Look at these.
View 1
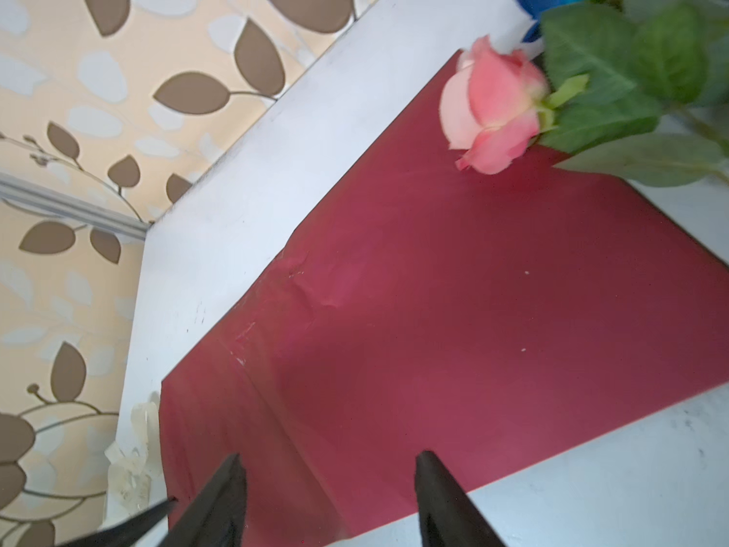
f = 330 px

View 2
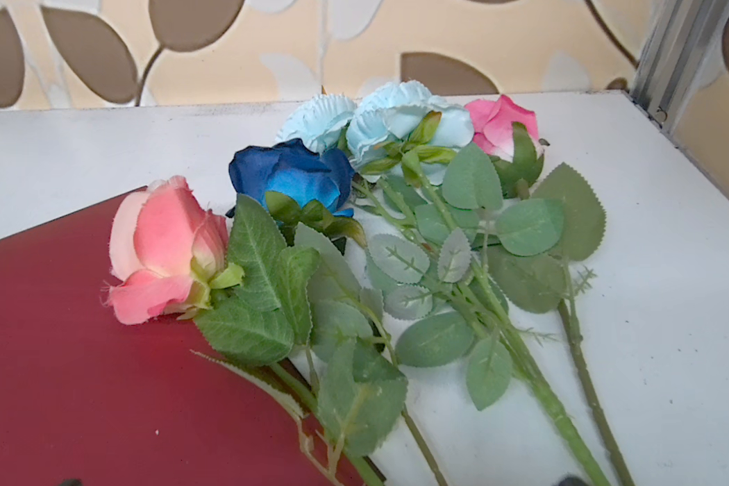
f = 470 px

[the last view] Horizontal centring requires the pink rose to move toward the right.
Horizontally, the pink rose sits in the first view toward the right.
